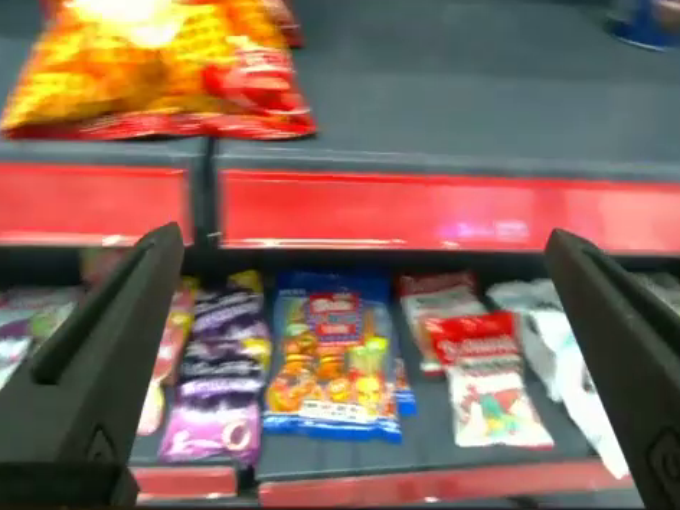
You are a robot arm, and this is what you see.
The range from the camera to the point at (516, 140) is 273 mm.
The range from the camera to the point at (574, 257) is 110 mm.
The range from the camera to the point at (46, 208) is 223 mm.
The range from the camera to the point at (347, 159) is 240 mm.
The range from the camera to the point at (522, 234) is 262 mm.
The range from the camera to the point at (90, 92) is 209 mm.
